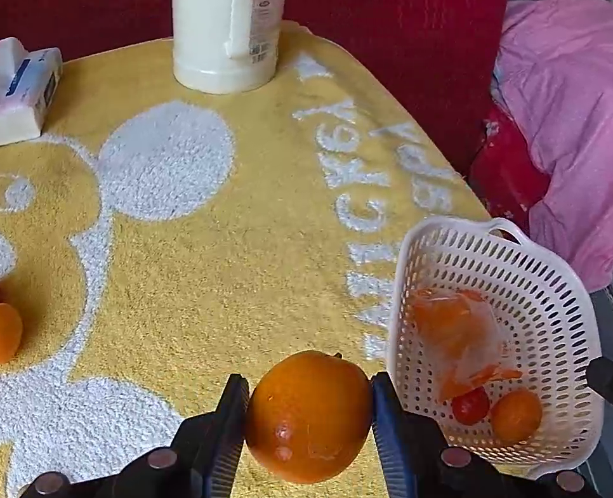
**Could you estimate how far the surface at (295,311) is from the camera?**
About 281 millimetres

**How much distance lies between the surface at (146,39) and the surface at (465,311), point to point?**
About 827 millimetres

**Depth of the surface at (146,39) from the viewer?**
About 717 millimetres

